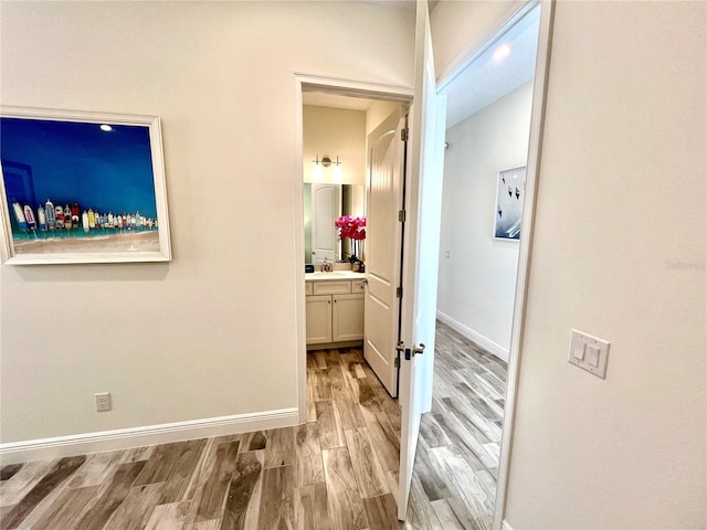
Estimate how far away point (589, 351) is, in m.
0.906
